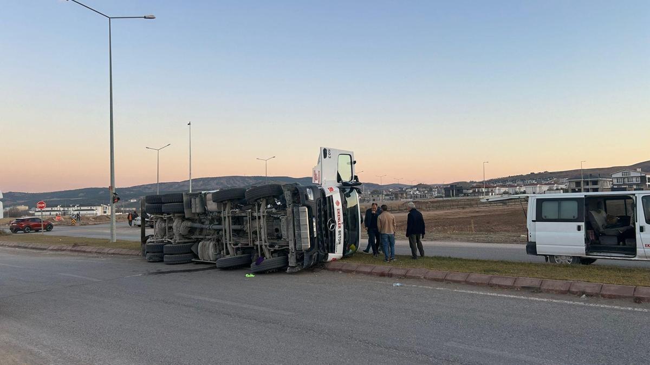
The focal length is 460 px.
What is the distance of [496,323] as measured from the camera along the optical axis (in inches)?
243

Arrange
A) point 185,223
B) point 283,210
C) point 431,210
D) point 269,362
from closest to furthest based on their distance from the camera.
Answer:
point 269,362
point 283,210
point 185,223
point 431,210

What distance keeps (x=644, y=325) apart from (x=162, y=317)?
6770mm

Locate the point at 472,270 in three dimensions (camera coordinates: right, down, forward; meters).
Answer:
(3.10, 1.85, 9.61)

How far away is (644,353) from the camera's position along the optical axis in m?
4.86

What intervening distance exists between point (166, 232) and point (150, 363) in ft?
32.2

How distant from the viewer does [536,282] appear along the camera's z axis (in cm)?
813

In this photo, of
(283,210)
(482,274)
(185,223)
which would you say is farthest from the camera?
(185,223)

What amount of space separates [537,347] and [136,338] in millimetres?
5010

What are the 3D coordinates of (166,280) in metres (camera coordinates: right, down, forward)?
(-3.72, 2.30, 10.70)

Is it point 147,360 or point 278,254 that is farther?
point 278,254

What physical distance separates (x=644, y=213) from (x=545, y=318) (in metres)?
5.36

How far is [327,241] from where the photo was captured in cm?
1123

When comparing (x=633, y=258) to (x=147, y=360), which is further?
(x=633, y=258)

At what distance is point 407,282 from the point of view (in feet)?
30.5

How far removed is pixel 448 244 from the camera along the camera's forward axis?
18.4m

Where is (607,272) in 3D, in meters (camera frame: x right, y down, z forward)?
(5.57, 1.77, 9.02)

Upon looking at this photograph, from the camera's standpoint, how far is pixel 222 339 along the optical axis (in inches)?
232

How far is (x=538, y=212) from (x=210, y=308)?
7.94 meters

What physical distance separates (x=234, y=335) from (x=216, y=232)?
719 cm

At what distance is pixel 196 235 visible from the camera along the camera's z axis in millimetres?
13820

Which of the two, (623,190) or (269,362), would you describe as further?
(623,190)

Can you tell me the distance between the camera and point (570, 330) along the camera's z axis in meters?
5.77
